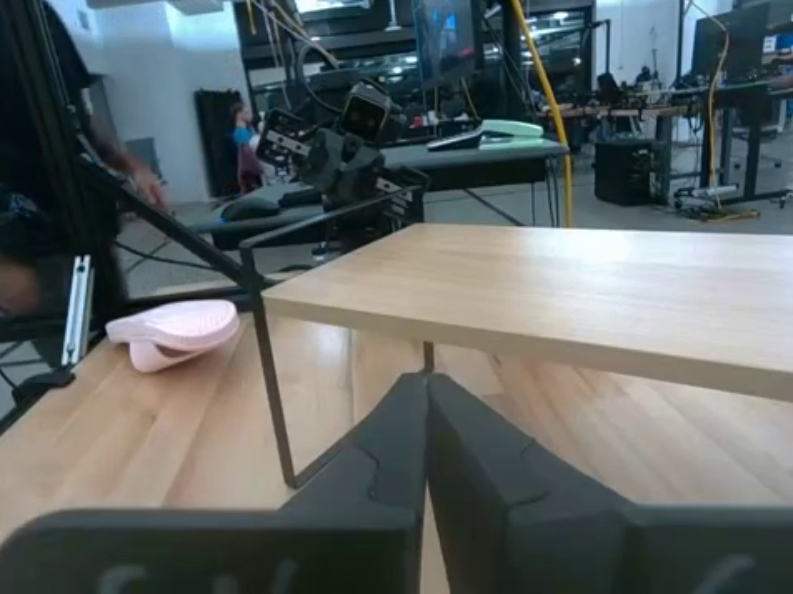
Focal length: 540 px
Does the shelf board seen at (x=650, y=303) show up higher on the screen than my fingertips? Yes.
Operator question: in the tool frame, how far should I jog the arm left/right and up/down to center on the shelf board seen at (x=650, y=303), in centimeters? To line the gripper up with the shelf board seen at (x=650, y=303) in its own frame, it should move 11.8 cm right and 3.7 cm down.
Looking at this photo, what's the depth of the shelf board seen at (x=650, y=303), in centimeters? Estimated at 25.6 cm.
